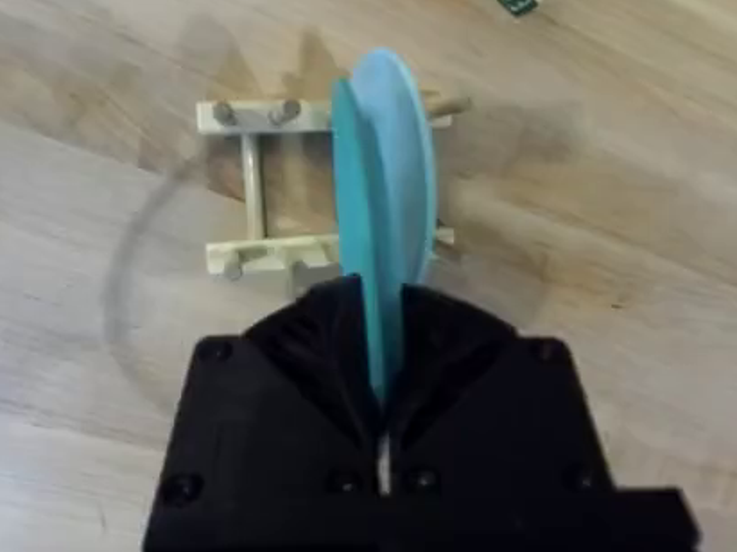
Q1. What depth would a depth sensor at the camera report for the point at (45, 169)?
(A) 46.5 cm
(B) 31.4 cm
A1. (B)

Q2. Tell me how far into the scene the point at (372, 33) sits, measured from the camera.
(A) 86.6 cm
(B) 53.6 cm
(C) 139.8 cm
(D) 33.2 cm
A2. (D)

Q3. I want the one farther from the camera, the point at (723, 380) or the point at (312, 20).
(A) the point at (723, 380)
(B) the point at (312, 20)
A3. (A)

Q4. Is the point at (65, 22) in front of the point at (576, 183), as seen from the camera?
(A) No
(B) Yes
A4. (B)

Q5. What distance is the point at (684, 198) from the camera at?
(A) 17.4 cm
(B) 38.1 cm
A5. (B)

